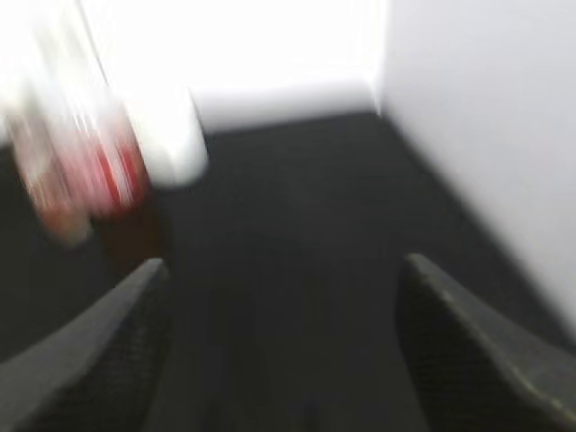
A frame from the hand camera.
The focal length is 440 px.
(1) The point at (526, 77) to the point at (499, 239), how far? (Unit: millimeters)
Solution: 164
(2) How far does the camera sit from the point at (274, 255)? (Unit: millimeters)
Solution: 465
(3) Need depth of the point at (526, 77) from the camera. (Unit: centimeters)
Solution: 40.2
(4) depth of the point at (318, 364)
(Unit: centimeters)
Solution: 37.2
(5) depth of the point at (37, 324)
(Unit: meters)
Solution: 0.420
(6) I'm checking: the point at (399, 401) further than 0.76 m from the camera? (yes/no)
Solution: No.
